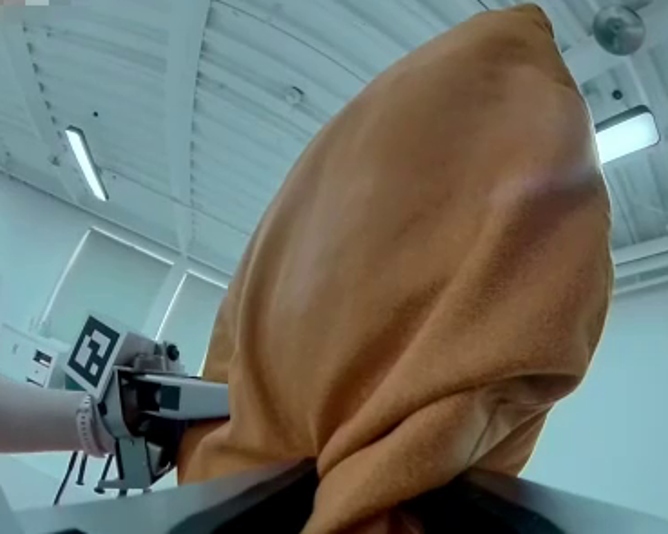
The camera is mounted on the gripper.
the spot at (x=221, y=256) z distance from camera: 13.7 ft
closest to lens, the spot at (x=616, y=232) or the spot at (x=163, y=248): the spot at (x=616, y=232)
the spot at (x=203, y=341) z-depth: 13.0 ft
